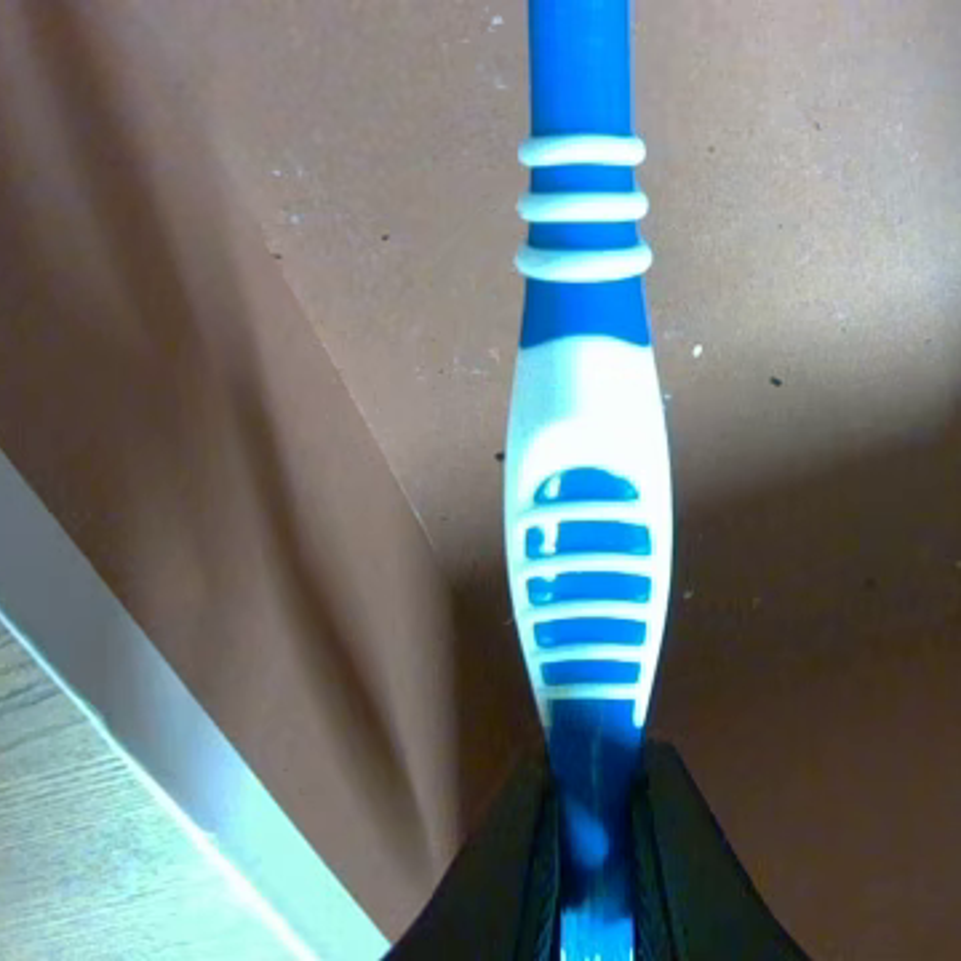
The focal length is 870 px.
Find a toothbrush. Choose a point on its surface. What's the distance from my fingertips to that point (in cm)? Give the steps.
Where the fingertips would meet: at (595, 789), depth ≈ 9.5 cm
Toothbrush: at (588, 529), depth ≈ 7.8 cm
Forward = object depth - fingertip depth = 7.8 - 9.5 = -1.7 cm
Right of the fingertips ≈ 0.0 cm
Down from the fingertips ≈ -2.9 cm
Distance = sqrt(forward^2 + right^2 + down^2) = sqrt((-1.7)^2 + 0.0^2 + (-2.9)^2) = 3.4 cm
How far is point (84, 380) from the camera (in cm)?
10.4
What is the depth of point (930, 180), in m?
0.15
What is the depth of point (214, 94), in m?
0.14
